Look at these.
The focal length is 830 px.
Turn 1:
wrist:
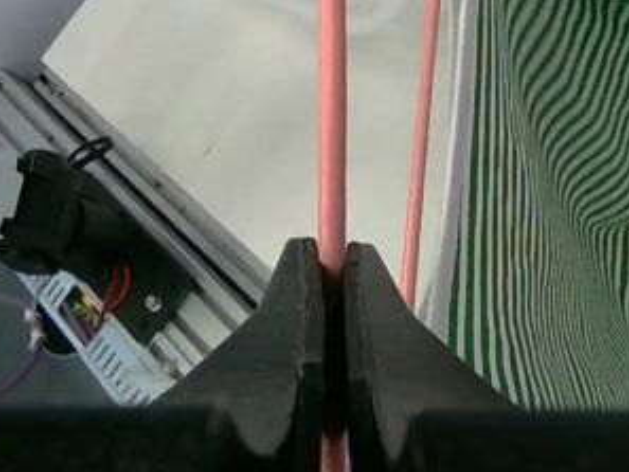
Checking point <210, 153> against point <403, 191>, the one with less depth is point <403, 191>.
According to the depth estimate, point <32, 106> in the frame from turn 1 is 34.2 inches from the camera.
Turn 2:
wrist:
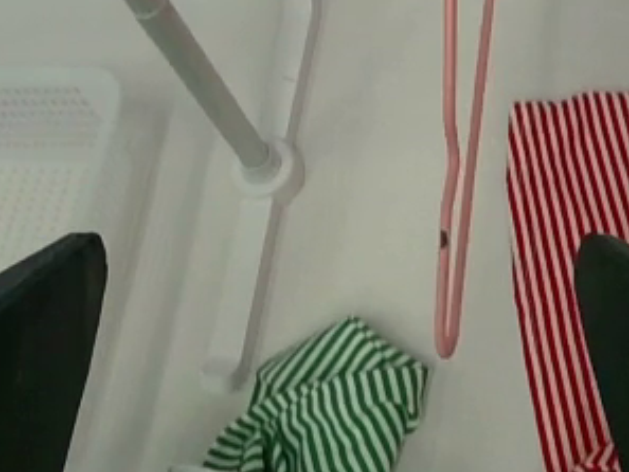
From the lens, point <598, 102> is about 25.7 inches away.
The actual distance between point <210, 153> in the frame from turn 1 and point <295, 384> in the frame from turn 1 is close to 26.0 inches.
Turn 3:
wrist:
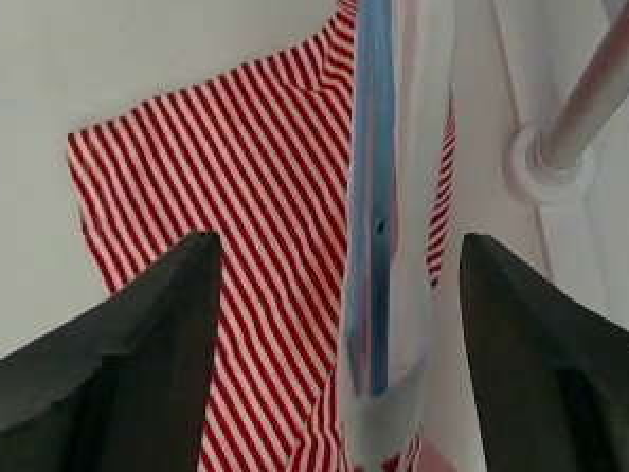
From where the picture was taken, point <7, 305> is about 22.0 inches away.
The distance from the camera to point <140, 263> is 22.0 inches.
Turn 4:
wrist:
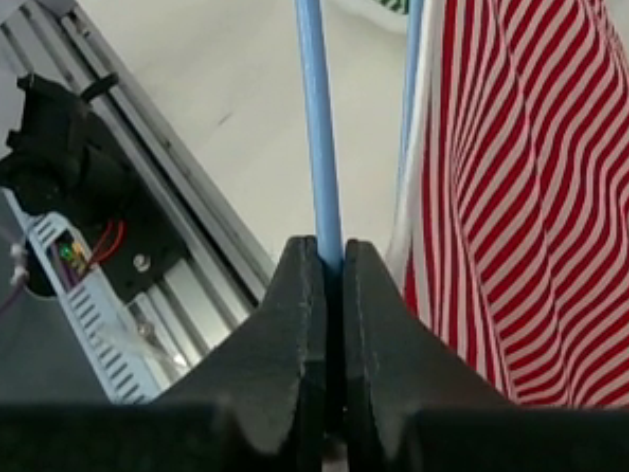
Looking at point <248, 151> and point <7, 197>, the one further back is point <7, 197>.
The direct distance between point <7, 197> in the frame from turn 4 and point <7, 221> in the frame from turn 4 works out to 1.0 inches.
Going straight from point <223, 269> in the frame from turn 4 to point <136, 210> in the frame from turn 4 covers 4.1 inches.
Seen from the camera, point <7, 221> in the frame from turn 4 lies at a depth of 31.0 inches.
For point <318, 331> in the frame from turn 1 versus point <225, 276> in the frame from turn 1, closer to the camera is point <318, 331> in the frame from turn 1.
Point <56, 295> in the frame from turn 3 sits 22.0 inches from the camera.
